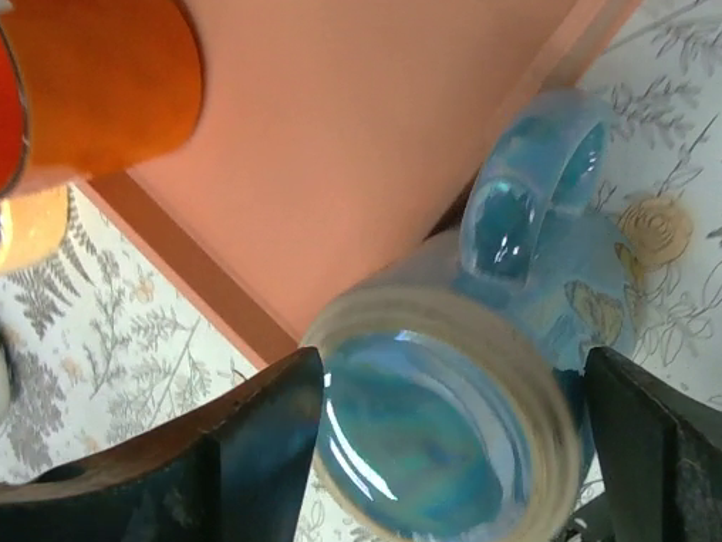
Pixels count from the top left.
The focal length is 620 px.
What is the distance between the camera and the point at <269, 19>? 25.4 cm
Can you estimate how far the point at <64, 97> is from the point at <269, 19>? 8.2 cm
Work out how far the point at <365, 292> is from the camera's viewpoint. 14.3 cm
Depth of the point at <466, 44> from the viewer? 21.4 cm
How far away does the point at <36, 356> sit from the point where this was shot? 45.9 cm
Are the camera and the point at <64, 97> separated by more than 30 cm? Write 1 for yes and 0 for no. 0
